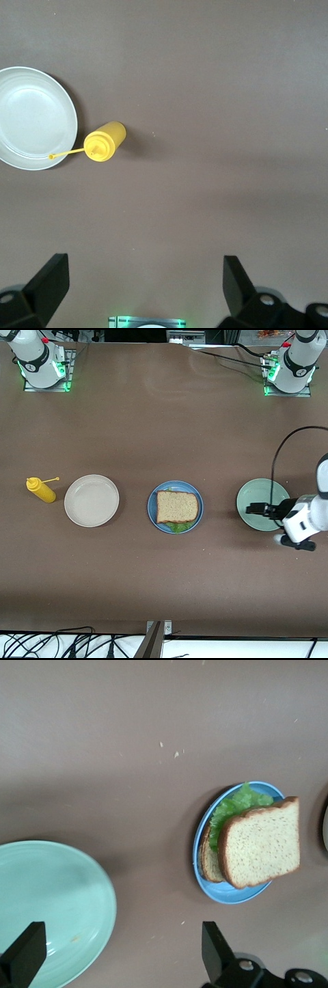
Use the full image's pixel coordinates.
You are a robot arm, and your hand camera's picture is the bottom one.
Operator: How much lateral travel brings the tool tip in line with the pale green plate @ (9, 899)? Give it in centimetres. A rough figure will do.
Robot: My estimate is 14 centimetres left.
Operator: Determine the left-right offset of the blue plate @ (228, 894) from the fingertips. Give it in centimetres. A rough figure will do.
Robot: My estimate is 15 centimetres right.
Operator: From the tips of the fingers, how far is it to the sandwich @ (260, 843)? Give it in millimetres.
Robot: I'd put it at 278 millimetres.
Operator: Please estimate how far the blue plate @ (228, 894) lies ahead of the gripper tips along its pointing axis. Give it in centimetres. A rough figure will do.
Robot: Approx. 26 centimetres.
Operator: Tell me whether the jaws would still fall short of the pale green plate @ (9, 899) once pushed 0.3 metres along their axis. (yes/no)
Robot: No
